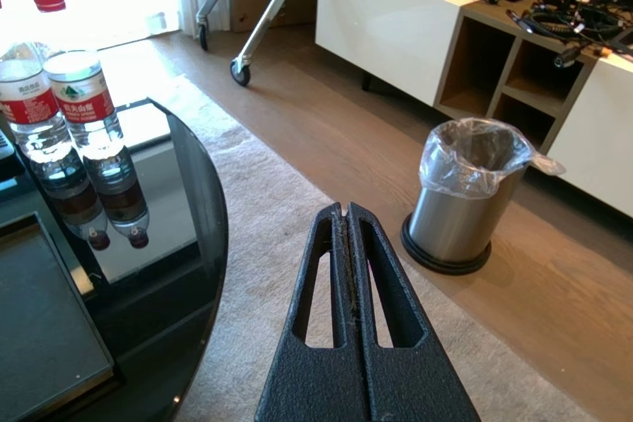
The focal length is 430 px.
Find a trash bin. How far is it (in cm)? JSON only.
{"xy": [463, 196], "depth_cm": 82.2}
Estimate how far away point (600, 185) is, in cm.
105.7
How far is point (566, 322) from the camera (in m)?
0.954
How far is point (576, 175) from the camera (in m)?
1.093
